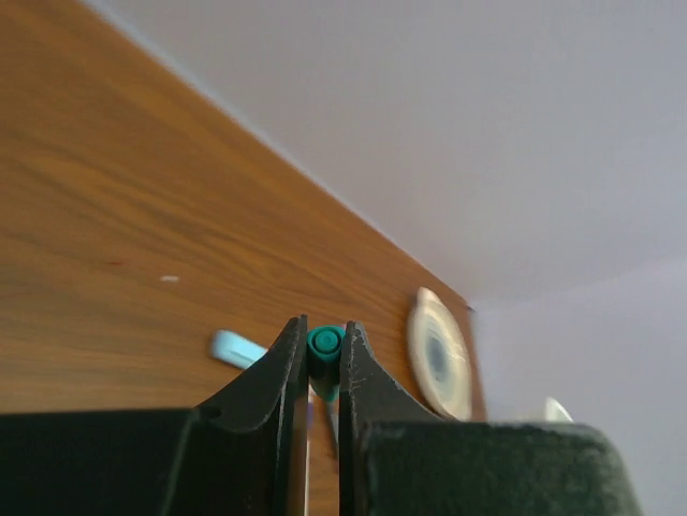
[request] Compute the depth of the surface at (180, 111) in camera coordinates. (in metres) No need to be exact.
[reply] Around 0.40 m.
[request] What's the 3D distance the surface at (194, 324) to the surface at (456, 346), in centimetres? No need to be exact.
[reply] Around 53 cm.
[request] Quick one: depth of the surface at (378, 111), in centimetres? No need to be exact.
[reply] Around 46 cm.
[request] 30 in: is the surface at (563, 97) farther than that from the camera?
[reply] Nope.
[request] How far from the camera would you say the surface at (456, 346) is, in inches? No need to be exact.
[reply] Around 29 in.
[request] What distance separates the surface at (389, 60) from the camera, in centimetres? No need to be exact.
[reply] Around 40 cm.
